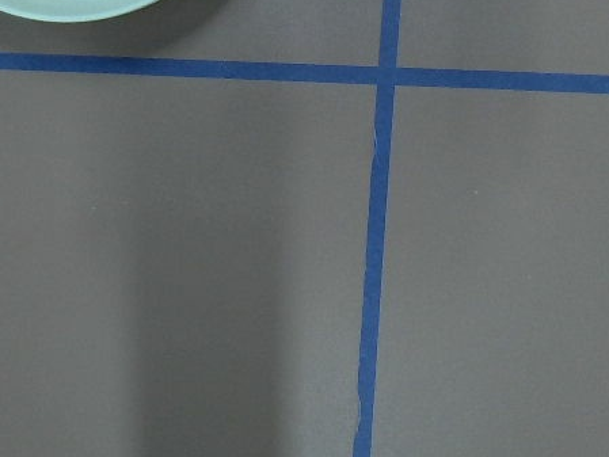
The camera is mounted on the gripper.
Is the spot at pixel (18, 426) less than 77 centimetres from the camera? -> yes
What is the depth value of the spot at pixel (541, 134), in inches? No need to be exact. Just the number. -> 14
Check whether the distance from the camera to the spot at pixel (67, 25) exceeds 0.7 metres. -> no
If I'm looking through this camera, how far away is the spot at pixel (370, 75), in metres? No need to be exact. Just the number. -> 0.35
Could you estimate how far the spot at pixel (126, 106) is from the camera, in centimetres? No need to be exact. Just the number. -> 37
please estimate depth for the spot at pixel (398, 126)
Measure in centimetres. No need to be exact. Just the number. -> 36
